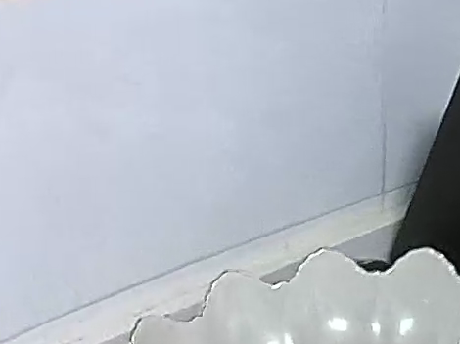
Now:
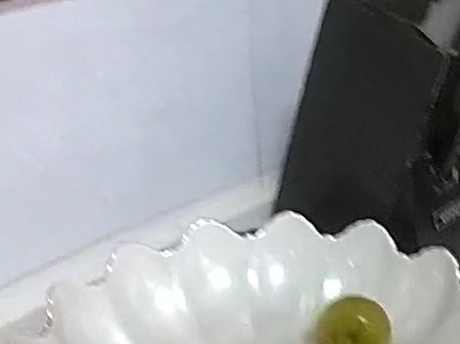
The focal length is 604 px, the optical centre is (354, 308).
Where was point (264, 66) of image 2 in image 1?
[396, 70]
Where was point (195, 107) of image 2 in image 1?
[316, 111]
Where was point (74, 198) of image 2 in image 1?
[167, 211]
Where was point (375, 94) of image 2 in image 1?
out of view
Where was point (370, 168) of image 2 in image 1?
out of view
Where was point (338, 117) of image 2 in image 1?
out of view
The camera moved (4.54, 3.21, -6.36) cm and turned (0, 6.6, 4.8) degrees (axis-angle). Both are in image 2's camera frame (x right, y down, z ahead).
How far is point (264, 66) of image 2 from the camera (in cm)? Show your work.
Match in image 1: (396, 70)
Lens distortion: too large to triangulate
Estimated depth ≈ 49.3 cm
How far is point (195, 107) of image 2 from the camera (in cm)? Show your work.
Match in image 1: (316, 111)
Lens distortion: too large to triangulate
Estimated depth ≈ 45.5 cm
